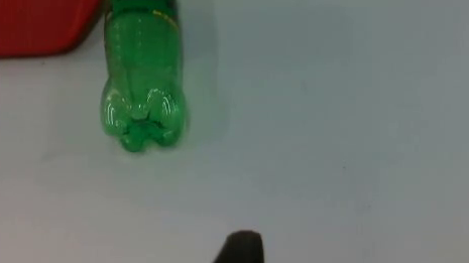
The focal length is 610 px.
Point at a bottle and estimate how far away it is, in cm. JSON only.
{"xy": [142, 100], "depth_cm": 44.7}
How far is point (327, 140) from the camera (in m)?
0.478
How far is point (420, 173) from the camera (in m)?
0.457
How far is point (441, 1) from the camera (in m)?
0.579
